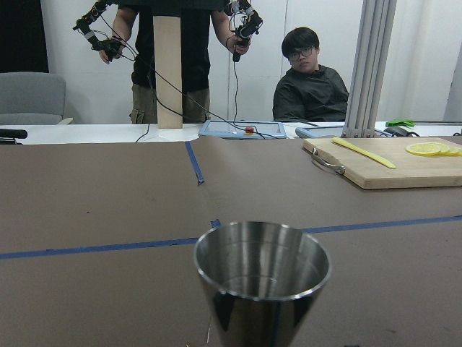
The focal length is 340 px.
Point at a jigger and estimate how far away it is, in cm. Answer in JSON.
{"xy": [263, 271], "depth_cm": 14.3}
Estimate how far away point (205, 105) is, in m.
1.71
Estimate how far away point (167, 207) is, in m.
0.42
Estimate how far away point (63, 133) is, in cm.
116.6
